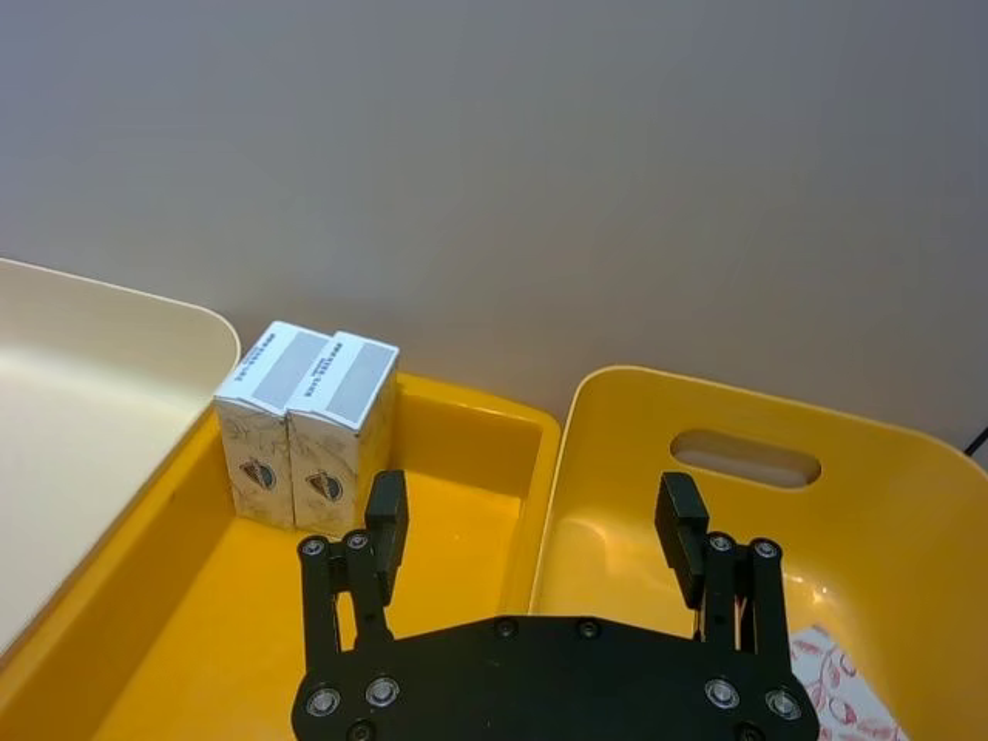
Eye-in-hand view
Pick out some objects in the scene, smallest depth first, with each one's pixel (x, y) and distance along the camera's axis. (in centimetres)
- red and white packet: [848, 709]; 27.4 cm
- small cardboard box: [340, 420]; 27.4 cm
- small cardboard box: [250, 405]; 27.8 cm
- yellow plastic tray: [184, 624]; 29.9 cm
- yellow plastic tray: [886, 551]; 32.4 cm

